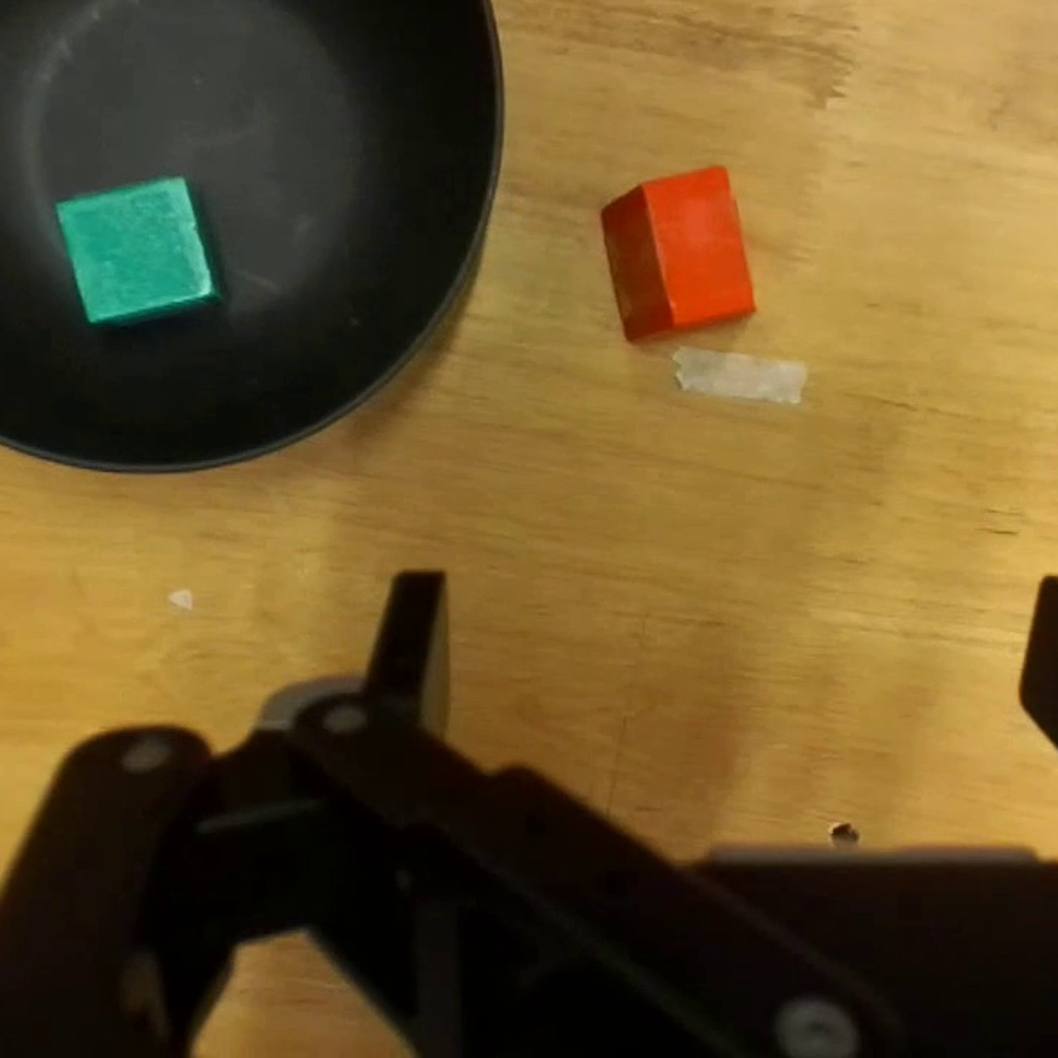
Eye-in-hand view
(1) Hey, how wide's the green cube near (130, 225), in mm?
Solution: approximately 36 mm
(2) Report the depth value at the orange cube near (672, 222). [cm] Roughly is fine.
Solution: approximately 30 cm
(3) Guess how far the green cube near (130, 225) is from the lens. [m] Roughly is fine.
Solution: approximately 0.30 m
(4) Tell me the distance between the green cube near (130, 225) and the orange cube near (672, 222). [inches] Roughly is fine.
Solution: approximately 6 in
